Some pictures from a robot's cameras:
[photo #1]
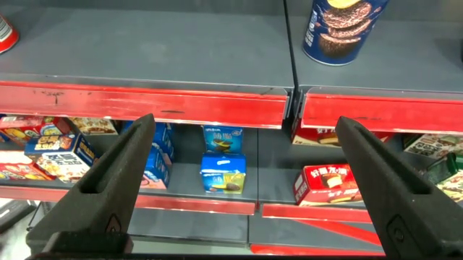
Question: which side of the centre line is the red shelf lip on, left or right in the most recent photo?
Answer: right

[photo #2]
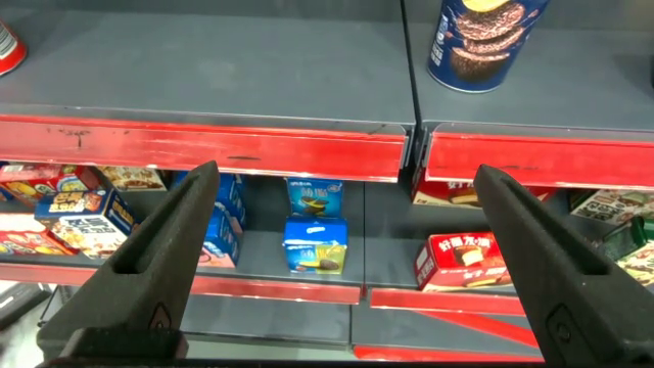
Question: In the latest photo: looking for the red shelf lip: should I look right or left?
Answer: right

